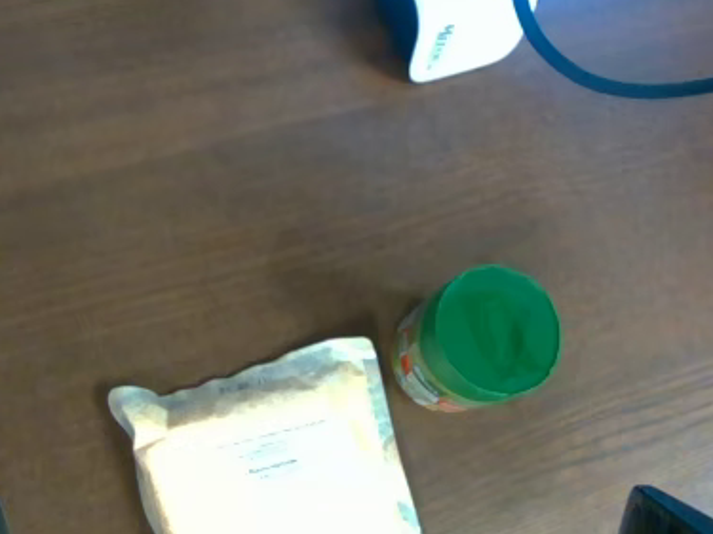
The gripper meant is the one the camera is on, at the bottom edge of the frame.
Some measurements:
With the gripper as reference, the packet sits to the left.
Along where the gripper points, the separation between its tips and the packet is 18.1 cm.
